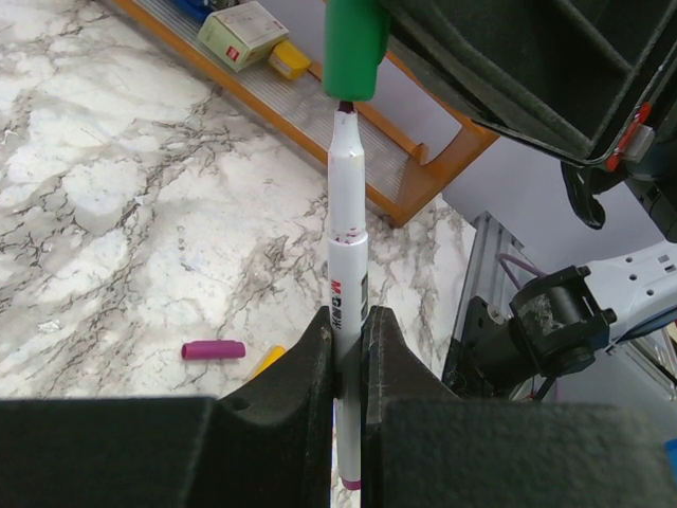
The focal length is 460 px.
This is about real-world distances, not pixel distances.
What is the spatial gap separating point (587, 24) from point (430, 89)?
0.042 metres

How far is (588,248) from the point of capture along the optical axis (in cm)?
70.4

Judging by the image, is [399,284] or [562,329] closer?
[562,329]

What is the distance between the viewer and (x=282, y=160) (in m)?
0.505

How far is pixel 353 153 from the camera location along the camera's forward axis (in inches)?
3.90

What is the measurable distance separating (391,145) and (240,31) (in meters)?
0.253

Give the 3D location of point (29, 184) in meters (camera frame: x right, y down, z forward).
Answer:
(-0.206, -0.046, 0.324)

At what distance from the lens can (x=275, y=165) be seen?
492mm

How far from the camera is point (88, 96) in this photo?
0.399 meters

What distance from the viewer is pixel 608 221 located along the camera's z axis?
670 millimetres

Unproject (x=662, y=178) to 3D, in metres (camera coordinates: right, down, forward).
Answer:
(0.164, -0.038, 0.217)

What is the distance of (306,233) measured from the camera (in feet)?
1.506

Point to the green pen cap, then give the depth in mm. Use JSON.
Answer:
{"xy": [354, 48], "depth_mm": 87}

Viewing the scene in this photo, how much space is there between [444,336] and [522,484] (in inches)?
18.94

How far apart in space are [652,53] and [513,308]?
352 millimetres

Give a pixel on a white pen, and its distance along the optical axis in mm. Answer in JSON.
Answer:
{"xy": [348, 265], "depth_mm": 110}

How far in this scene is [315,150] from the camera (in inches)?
20.52

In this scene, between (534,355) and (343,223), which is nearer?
(343,223)

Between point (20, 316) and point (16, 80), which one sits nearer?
point (20, 316)
